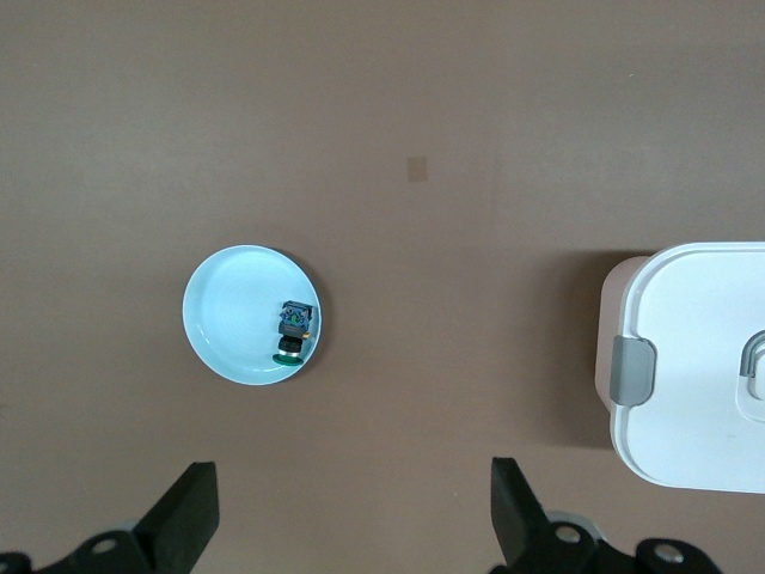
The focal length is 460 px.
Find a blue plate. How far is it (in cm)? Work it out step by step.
Location: (234, 295)
Edge pixels: (252, 246), (252, 384)
Apparent span = 384 − 246 = 138 px
True span ≈ 18.0 cm
Distance from the camera = focal length × true span / apparent span = 460 × 18.0 / 138 = 60.0 cm
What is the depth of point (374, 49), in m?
0.540
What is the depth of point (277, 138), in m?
0.568
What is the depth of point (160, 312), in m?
0.620
